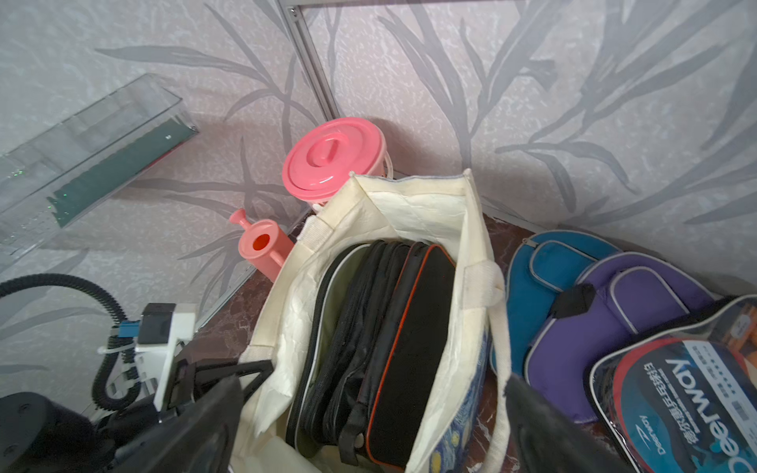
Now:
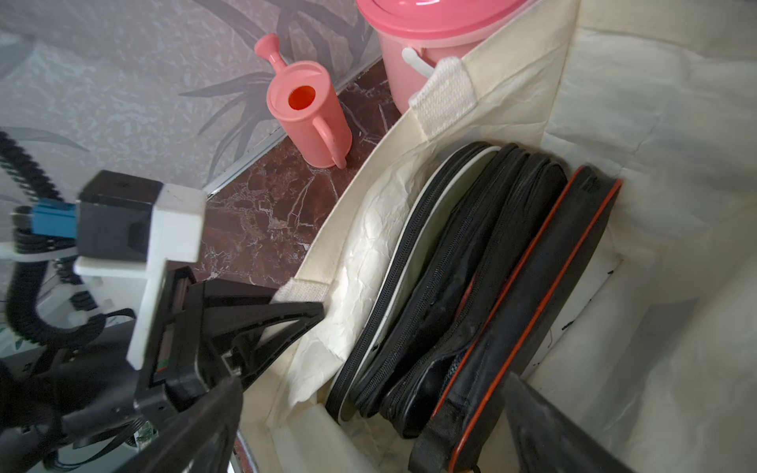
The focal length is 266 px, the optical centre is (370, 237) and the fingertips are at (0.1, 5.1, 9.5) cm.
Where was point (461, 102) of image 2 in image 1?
[324, 232]
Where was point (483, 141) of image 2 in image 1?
[358, 243]
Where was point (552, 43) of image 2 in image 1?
[356, 199]
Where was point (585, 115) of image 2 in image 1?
[397, 220]
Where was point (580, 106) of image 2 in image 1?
[393, 216]
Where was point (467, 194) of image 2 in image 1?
[355, 273]
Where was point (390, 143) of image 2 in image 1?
[293, 259]
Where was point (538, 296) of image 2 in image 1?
[398, 318]
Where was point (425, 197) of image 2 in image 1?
[324, 281]
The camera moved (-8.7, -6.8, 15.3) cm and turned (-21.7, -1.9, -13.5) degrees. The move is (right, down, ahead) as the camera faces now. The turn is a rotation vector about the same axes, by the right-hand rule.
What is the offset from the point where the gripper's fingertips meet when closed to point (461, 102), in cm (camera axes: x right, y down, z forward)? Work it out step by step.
In image 1: (324, 232)
Lens distortion: small
Corrected for the turn = (324, 232) rotated by (21.7, 1.9, 13.5) degrees = (345, 116)
Shift in x = 345 − 461 = -116 px
Pixels from centre = 345 − 370 = -25 px
Depth = (focal length × move right − pixels from centre × move ahead) ÷ shift = (266 × (-8.7) − (-25) × 15.3) ÷ (-116) = (-2314.2 − (-382.5)) ÷ (-116) = -1931.7 ÷ (-116) = 16.7 cm
Right of the camera ≈ 5.7 cm
Down from the camera ≈ -7.9 cm
Offset = (right, down, depth) − fingertips = (5.7, -7.9, 16.7) − (0.1, 5.1, 9.5) = (5.6, -13.0, 7.2) cm
If I closed now, would that point be between the fingertips? no
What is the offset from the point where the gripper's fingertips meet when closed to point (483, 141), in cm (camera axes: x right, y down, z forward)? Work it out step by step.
In image 1: (358, 243)
Lens distortion: small
Corrected for the turn = (358, 243) rotated by (21.7, 1.9, 13.5) degrees = (378, 137)
Shift in x = 378 − 483 = -105 px
Pixels from centre = 378 − 370 = 8 px
Depth = (focal length × move right − pixels from centre × move ahead) ÷ shift = (266 × (-8.7) − 8 × 15.3) ÷ (-105) = (-2314.2 − 122.4) ÷ (-105) = -2436.6 ÷ (-105) = 23.2 cm
Right of the camera ≈ 9.8 cm
Down from the camera ≈ -7.8 cm
Offset = (right, down, depth) − fingertips = (9.8, -7.8, 23.2) − (0.1, 5.1, 9.5) = (9.7, -12.9, 13.7) cm
If I closed now, would that point be between the fingertips? no
